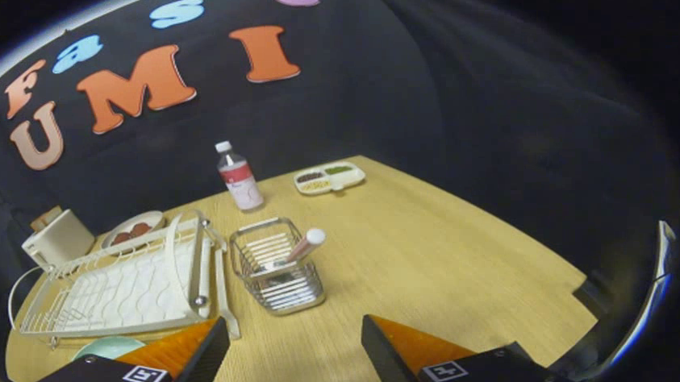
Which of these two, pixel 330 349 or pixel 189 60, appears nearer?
pixel 330 349

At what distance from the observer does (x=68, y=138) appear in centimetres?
50.8

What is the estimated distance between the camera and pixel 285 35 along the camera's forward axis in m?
0.648

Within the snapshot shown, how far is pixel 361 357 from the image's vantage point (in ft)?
0.692

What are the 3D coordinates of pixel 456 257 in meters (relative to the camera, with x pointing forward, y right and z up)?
(0.336, 0.169, -0.097)

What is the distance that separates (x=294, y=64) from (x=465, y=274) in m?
0.734

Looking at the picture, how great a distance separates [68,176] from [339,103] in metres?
0.969

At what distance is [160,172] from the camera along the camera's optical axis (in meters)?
0.687

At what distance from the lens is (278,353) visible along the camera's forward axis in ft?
0.713

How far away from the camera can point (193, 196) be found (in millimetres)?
754

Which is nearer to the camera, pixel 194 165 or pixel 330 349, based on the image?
pixel 330 349

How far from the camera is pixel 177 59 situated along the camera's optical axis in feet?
1.873

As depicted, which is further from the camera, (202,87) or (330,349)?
(202,87)

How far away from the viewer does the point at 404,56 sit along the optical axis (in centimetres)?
77.0

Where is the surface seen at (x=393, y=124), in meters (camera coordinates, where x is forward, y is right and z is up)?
(0.865, 0.187, 0.261)

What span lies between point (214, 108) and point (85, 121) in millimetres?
451

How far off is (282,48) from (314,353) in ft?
2.700

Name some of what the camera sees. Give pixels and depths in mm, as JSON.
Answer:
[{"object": "small square black-and-white marker", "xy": [143, 375], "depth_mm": 48}]
